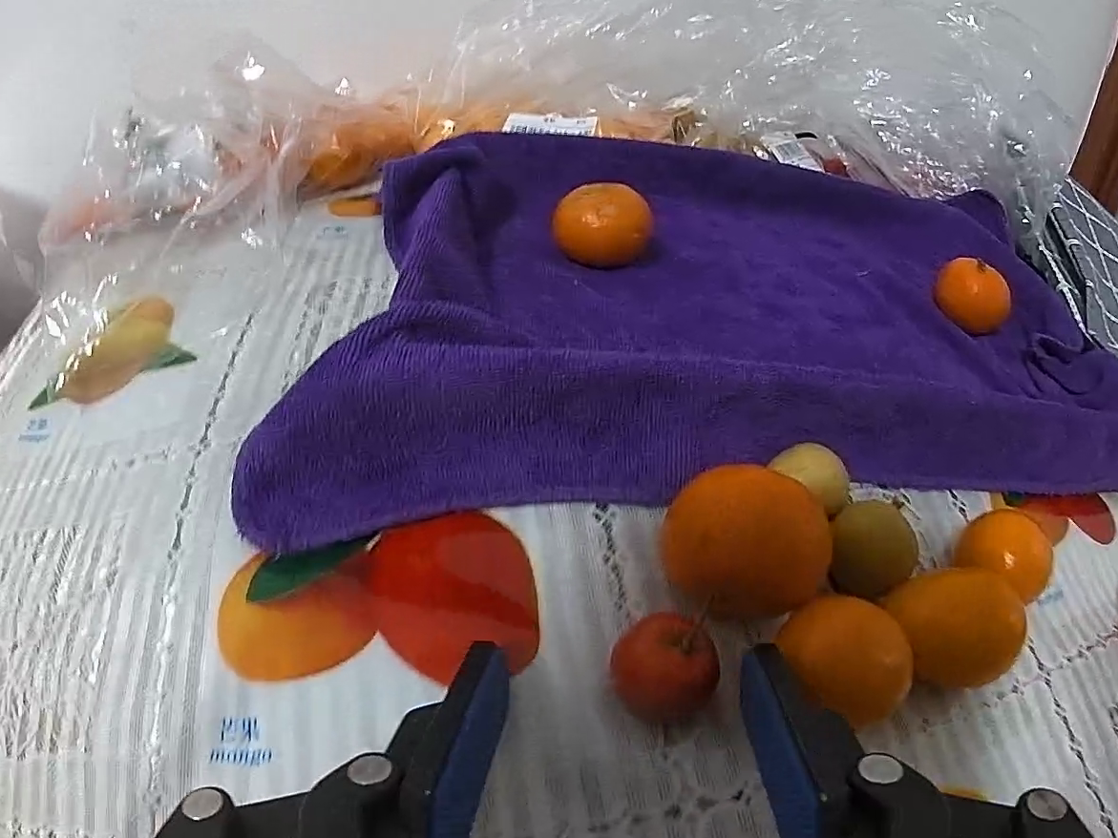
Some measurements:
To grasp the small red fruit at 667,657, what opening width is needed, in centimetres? 2.3 cm
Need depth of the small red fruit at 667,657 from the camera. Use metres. 0.118 m
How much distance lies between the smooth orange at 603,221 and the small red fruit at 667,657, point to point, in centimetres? 17.7 cm
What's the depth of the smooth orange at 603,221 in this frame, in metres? 0.217 m
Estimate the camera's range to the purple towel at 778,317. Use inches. 9.1 in
